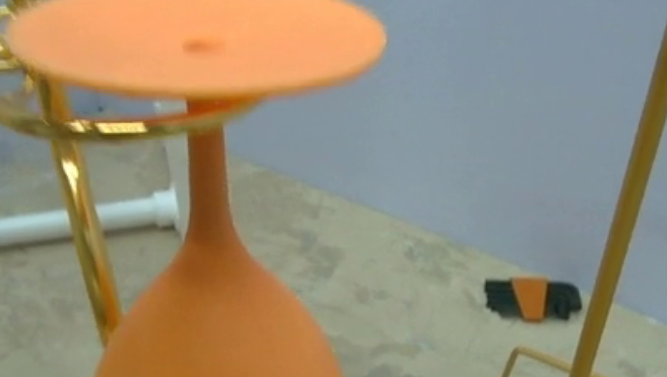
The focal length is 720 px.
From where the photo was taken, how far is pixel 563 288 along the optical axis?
0.602 meters

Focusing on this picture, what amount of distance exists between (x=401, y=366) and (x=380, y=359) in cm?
1.7

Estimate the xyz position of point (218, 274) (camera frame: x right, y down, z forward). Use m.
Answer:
(-0.028, 0.021, 0.173)

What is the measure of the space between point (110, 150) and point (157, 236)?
0.650 ft

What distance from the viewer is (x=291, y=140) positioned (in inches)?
30.08

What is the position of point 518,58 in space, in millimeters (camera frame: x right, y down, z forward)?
(144, -100, 576)

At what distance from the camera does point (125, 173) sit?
0.787m

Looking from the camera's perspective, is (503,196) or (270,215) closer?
(503,196)

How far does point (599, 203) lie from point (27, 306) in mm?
479

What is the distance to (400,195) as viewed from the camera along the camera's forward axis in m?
0.701

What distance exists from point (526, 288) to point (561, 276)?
0.136ft

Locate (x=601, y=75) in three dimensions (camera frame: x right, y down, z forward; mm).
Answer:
(197, -82, 540)

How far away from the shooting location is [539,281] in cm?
60.9

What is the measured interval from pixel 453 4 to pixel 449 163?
13.9cm

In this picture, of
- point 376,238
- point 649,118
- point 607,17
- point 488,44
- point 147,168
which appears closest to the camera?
point 649,118

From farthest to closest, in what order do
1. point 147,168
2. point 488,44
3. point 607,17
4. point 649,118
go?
1. point 147,168
2. point 488,44
3. point 607,17
4. point 649,118

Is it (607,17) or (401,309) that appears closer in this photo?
(607,17)

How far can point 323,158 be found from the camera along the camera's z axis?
0.746m

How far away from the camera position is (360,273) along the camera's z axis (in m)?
0.638

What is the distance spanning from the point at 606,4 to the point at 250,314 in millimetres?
435

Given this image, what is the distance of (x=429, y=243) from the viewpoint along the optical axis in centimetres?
67.5

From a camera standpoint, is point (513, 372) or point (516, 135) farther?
point (516, 135)

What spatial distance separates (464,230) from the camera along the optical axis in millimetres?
669
